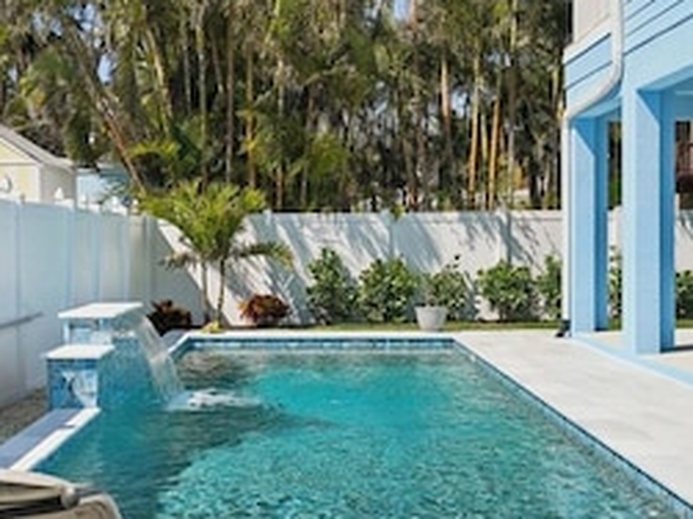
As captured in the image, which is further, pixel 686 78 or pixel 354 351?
pixel 354 351

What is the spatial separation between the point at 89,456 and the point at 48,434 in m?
0.43

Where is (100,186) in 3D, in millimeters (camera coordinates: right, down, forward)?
(-4990, -1487, 21904)

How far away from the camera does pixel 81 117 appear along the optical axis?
25.4 metres

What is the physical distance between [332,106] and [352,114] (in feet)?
5.96

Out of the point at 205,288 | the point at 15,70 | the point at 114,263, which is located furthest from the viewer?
the point at 15,70

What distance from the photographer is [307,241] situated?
1894 centimetres

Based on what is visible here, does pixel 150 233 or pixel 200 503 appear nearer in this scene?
pixel 200 503

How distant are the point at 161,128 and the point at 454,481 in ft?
47.0

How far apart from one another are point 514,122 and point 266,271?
952 cm

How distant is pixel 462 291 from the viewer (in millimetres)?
18592

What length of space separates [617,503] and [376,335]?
9586 millimetres

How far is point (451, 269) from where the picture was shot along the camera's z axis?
18.7 m

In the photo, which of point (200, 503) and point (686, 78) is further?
point (686, 78)

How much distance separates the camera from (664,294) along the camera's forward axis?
41.0 ft

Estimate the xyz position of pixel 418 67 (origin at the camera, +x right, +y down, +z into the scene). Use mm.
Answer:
(1611, -4334, 24483)

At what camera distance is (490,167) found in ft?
79.4

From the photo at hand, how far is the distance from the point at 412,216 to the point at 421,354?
4.25 metres

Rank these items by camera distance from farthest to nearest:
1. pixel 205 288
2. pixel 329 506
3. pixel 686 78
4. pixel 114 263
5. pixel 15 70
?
pixel 15 70
pixel 205 288
pixel 114 263
pixel 686 78
pixel 329 506

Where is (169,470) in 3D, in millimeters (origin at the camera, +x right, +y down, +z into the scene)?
(-1274, 1518, 7819)

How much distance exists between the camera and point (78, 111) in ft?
80.0

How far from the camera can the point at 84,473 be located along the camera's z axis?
760cm

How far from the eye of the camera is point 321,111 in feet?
82.7
